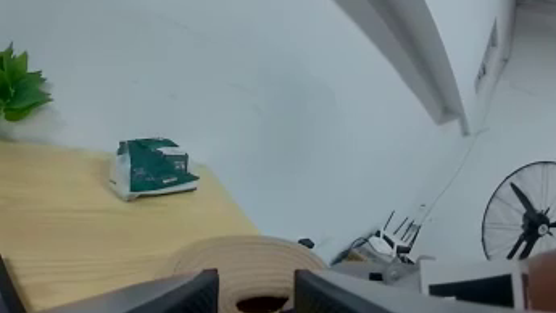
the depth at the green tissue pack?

Approx. 38.9 centimeters.

